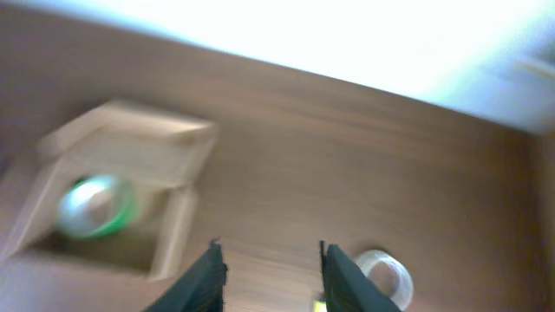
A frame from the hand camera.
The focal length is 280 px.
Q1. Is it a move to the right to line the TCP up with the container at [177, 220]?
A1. No.

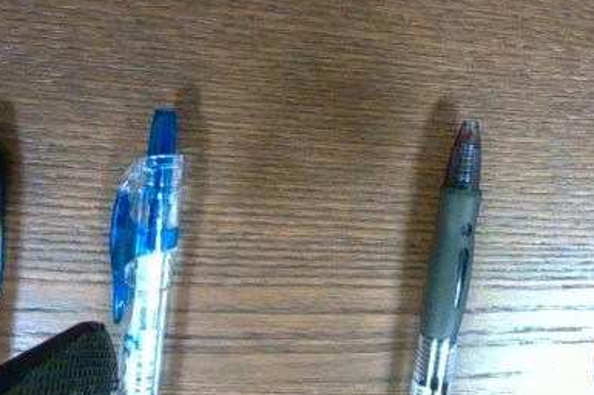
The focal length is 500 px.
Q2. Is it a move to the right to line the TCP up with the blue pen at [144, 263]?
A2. No.

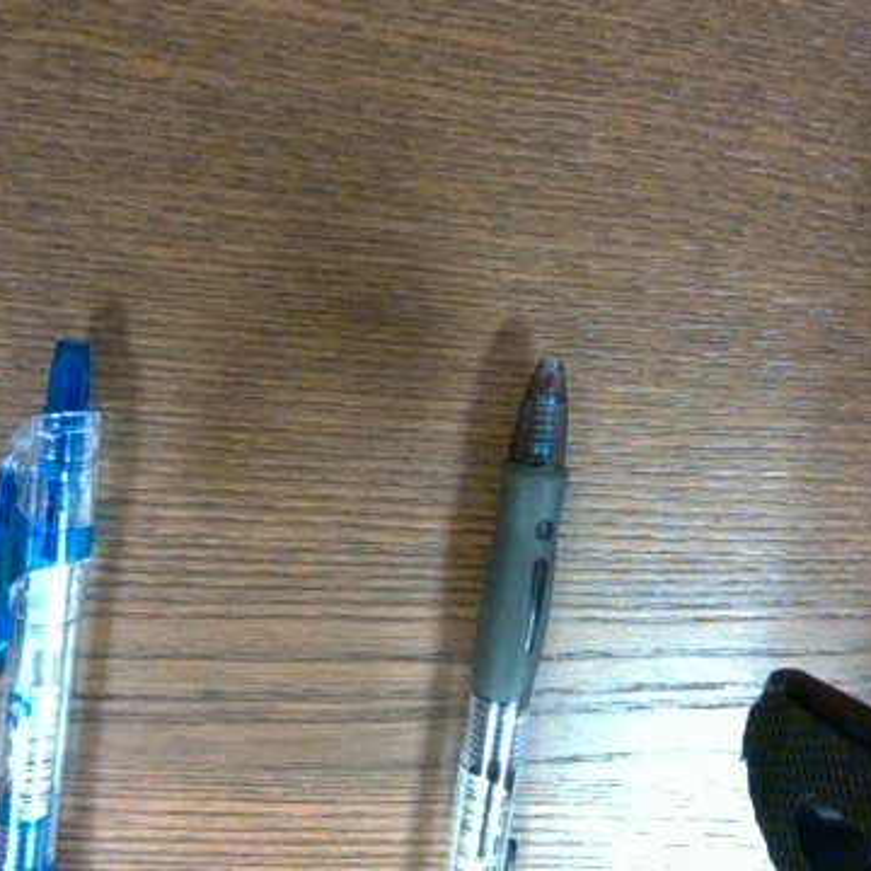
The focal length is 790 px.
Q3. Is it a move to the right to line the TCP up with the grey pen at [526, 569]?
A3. Yes.

